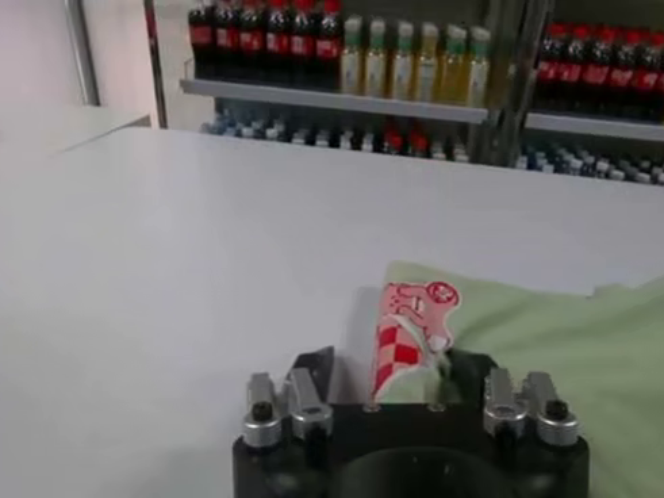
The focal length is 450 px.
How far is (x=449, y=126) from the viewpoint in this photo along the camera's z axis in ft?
4.817

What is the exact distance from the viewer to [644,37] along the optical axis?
1.169 meters

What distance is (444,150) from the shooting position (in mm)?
1428

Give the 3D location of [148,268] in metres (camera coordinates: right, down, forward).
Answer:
(-0.120, 0.013, 0.302)

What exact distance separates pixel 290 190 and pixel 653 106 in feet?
4.294

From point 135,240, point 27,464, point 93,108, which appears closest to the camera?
point 27,464

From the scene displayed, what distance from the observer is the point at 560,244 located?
0.375 metres

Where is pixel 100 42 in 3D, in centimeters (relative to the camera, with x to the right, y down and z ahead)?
(-95.8, -85.8, 194.0)

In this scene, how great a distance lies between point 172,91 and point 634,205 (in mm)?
1409

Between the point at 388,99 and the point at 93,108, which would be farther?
the point at 388,99

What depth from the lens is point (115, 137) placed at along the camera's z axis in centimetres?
53.2

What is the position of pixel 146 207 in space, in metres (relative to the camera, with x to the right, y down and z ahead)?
(-0.151, -0.034, 0.379)

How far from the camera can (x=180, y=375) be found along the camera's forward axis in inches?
8.77

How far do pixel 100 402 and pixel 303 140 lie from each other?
1.249 m

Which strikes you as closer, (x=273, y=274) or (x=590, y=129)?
(x=273, y=274)

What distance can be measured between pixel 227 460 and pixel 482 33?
51.18 inches

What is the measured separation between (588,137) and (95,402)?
1.657 m

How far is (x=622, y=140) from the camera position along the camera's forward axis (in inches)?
56.94

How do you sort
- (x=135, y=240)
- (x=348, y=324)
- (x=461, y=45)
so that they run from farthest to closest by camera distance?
(x=461, y=45)
(x=135, y=240)
(x=348, y=324)

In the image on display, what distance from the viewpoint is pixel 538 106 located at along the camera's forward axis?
4.077 ft

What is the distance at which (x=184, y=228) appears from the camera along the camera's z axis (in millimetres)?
353

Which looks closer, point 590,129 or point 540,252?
point 540,252

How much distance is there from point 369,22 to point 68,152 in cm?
99.6
